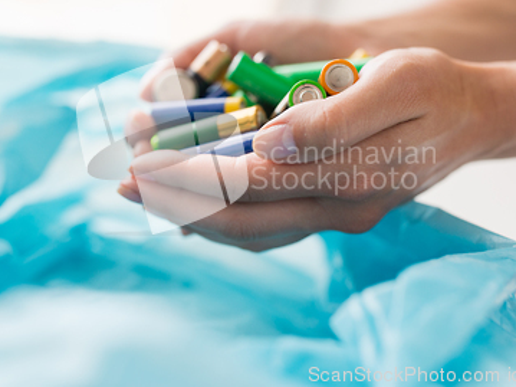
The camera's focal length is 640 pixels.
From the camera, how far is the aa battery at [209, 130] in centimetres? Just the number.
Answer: 26.3
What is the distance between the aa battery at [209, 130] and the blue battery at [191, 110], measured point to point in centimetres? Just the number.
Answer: 2.1
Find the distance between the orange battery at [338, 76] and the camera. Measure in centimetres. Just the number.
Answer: 25.1
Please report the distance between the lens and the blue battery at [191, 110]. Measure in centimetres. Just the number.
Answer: 28.0
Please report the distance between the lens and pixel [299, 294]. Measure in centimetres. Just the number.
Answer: 26.4
